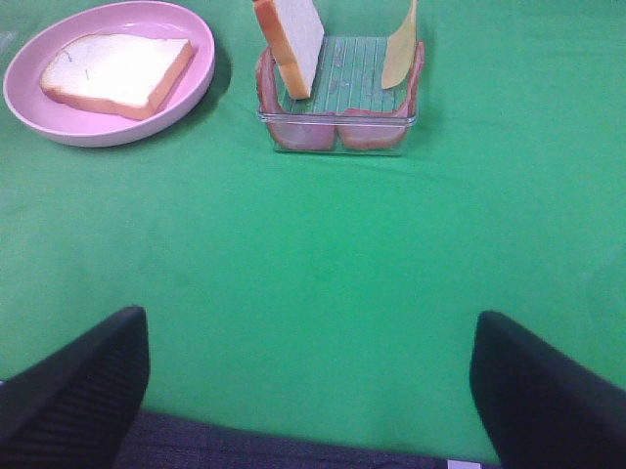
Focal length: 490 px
Question: Does the plate at (64, 124) lie on the left-hand or right-hand side of the gripper?
Answer: left

Question: How much farther forward along the gripper's axis is the plate at (64, 124) than the fingertips (centimeters)?
Answer: 37.9 centimeters

